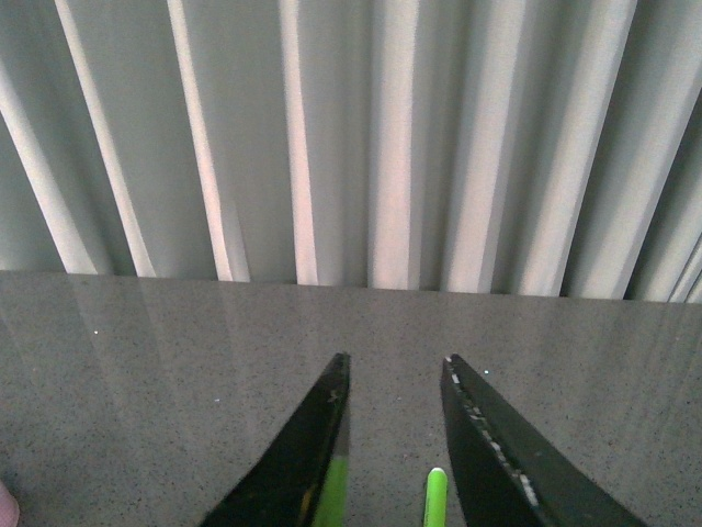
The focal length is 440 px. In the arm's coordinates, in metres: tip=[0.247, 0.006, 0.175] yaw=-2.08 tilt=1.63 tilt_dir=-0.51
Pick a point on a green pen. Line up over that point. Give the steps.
Green pen: at (437, 482)
Going straight down, the gripper lands: below the picture
Gap right in the picture ≈ 0.056 m
Gap up in the picture ≈ 0.163 m
Picture right, in the arm's axes = (cos(yaw), sin(yaw)) = (cos(-2.08), sin(-2.08)) = (-0.487, -0.873)
Picture up, in the arm's axes = (-sin(yaw), cos(yaw)) = (0.873, -0.487)
Move = gap right × picture right + gap up × picture up = 0.056 × (-0.487, -0.873) + 0.163 × (0.873, -0.487) = (0.115, -0.128) m
Target = tip + move = (0.247, 0.006) + (0.115, -0.128) = (0.362, -0.122) m
Length of the move = √(0.115² + (-0.128)²) = 0.172 m
Lined up before moving (within 0.02 m)? 0.172 ≥ 0.02, so no
